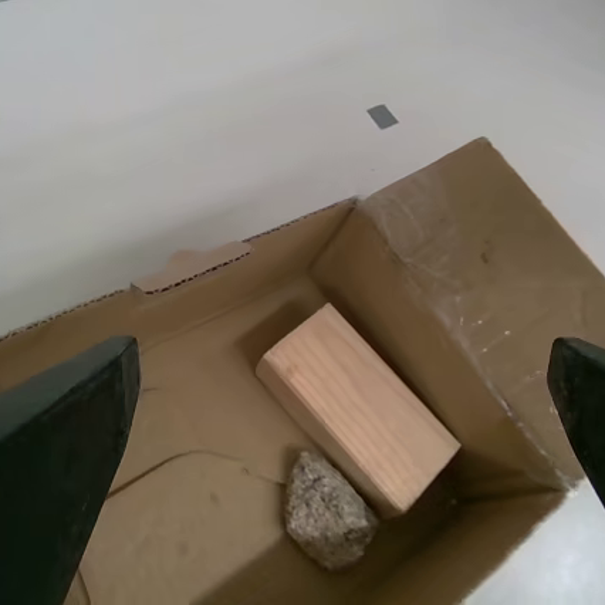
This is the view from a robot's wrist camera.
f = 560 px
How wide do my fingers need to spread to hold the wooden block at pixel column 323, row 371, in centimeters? Around 6.4 cm across.
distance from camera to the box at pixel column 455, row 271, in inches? Its depth is about 12.2 in.
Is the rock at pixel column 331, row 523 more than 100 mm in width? nope
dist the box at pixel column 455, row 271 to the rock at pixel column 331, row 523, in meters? 0.162 m
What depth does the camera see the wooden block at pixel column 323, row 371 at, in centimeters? It's 35.0 cm away.
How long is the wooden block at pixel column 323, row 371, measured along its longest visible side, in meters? Best guess, 0.123 m.
